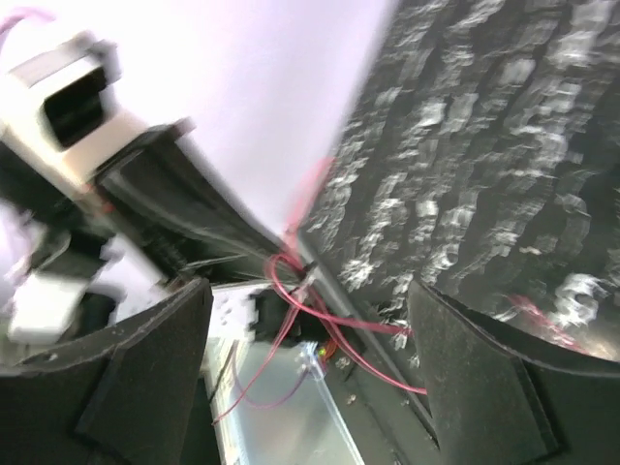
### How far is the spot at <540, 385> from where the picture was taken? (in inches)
Depth: 2.5 in.

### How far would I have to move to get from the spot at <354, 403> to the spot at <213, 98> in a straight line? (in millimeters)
The distance is about 587 mm.

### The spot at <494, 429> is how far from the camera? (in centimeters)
Roughly 7.8 cm.

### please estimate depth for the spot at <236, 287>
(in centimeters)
The spot at <236, 287> sits about 25.5 cm away.

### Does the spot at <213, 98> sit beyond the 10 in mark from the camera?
Yes

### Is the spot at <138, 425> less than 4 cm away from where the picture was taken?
No

